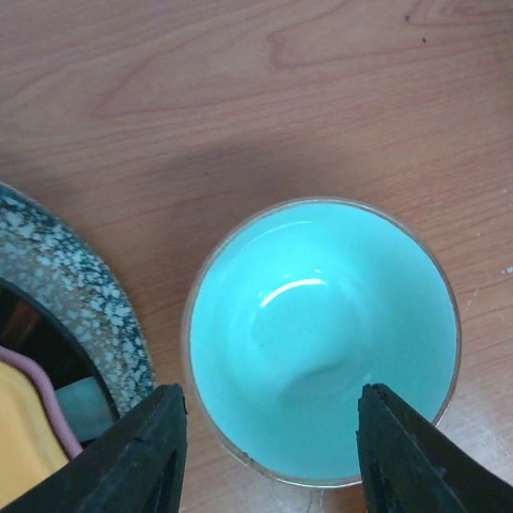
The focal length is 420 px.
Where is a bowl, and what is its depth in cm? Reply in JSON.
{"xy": [322, 299], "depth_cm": 22.2}
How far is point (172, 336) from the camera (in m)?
0.225
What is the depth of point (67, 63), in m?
0.231
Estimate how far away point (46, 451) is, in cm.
16.0
